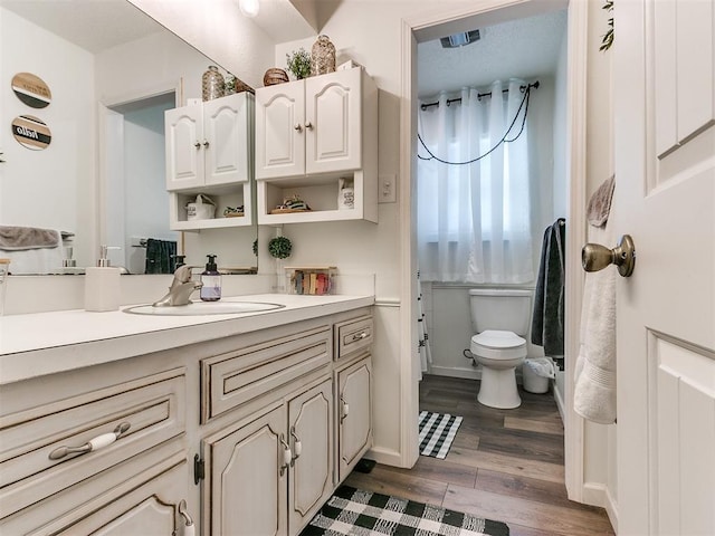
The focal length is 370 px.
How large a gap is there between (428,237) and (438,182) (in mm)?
469

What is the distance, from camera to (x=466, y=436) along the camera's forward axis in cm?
208

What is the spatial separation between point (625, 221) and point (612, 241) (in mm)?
555

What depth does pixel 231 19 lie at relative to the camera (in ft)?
5.89

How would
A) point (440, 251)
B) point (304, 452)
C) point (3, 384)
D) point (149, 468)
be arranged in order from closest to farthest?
point (3, 384), point (149, 468), point (304, 452), point (440, 251)

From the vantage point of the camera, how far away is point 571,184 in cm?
153

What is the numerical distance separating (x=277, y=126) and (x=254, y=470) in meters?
1.44

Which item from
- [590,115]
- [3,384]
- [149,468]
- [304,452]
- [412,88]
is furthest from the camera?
[412,88]

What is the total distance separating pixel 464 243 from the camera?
10.0 feet

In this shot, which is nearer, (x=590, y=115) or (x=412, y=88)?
(x=590, y=115)

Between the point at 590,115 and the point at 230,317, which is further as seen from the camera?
the point at 590,115

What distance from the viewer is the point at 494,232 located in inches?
116

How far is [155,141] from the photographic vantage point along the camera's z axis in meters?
1.33

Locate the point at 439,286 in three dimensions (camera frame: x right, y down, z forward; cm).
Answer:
(71, 16, 321)

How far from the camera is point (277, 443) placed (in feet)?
3.52

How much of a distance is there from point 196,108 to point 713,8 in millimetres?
1625

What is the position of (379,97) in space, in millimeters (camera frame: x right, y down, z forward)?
(107, -835, 1812)

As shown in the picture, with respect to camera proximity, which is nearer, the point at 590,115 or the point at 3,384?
the point at 3,384

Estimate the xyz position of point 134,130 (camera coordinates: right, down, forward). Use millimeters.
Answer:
(-752, -466, 1249)

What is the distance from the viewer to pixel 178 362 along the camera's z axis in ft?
2.53

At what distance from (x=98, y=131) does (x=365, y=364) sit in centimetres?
133

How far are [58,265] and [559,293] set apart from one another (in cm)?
225

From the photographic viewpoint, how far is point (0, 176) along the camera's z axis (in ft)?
3.03
